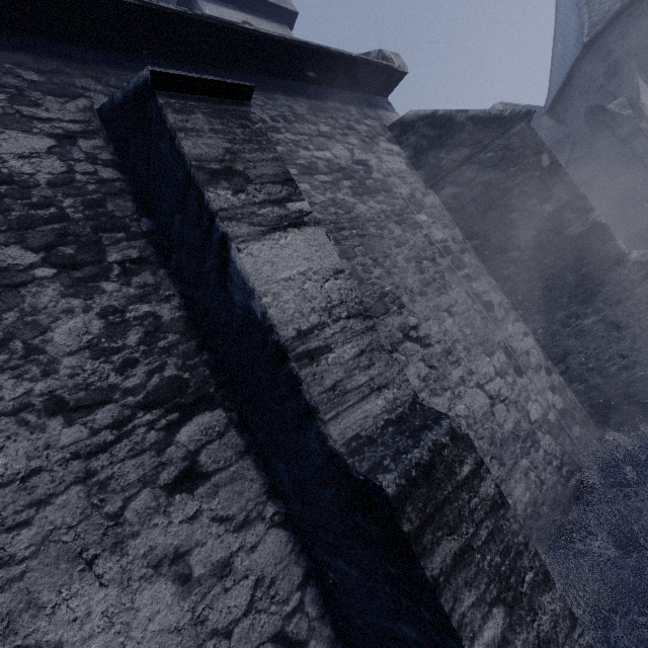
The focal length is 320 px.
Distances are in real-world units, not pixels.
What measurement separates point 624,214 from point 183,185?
14.3m

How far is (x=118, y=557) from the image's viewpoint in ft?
5.86

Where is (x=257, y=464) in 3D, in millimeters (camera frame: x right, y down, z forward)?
(-474, 1002, 2314)

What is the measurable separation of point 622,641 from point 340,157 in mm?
5220

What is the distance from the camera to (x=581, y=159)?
1120 cm

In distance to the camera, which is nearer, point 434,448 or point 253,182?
point 434,448

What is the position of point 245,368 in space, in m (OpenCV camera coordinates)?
(-0.50, 0.28, 2.08)

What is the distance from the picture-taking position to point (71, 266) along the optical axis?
7.56 ft

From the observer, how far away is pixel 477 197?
199 inches

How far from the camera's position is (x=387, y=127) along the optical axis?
18.1 ft

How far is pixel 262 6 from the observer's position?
9.94 metres

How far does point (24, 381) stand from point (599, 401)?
626 cm

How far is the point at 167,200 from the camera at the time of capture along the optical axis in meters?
2.28

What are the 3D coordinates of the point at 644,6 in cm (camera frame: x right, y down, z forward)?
(811, -803, 820)

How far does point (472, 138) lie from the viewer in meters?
5.03

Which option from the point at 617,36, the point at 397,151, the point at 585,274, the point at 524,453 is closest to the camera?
the point at 524,453

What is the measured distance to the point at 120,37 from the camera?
11.0 feet

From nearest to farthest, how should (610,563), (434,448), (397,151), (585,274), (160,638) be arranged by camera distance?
(434,448), (160,638), (610,563), (585,274), (397,151)

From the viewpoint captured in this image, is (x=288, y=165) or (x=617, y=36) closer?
(x=288, y=165)

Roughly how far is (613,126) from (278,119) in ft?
32.2

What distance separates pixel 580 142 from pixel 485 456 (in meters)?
13.1

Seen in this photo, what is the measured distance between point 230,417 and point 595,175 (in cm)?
1443

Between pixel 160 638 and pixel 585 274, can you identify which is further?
pixel 585 274
